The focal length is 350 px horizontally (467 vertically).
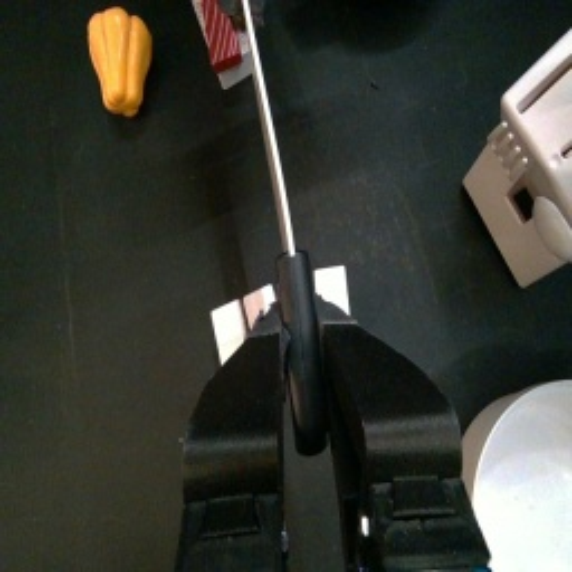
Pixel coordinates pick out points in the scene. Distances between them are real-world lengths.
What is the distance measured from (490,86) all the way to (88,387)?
1.340 feet

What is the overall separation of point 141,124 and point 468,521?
1.230 feet

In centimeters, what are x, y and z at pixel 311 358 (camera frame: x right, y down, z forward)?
(0.8, 1.8, 11.4)

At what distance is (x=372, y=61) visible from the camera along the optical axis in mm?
339

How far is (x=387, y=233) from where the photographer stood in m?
0.296

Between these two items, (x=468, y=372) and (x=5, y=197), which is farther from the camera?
(x=5, y=197)

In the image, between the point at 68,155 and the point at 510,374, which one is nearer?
the point at 510,374

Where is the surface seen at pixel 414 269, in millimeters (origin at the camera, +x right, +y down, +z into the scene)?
(104, -9, 286)

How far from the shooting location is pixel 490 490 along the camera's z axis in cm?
23.8

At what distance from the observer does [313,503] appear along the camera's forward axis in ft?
0.838

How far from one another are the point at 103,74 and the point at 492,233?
363 millimetres

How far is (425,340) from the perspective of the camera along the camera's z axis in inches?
10.71

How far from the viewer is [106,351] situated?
0.992ft

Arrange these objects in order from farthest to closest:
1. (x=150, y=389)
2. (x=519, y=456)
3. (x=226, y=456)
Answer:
(x=150, y=389), (x=519, y=456), (x=226, y=456)

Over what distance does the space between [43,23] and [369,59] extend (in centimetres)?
37.6

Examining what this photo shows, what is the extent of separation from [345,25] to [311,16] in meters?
0.036

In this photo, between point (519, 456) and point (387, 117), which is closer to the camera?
point (519, 456)

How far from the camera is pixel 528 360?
0.259 m

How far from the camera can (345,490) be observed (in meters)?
0.105

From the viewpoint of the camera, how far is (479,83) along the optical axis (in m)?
0.318

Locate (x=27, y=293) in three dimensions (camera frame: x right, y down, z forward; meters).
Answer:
(-0.243, 0.007, 0.325)

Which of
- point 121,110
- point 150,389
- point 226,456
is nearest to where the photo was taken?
point 226,456

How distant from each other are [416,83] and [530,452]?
248 mm
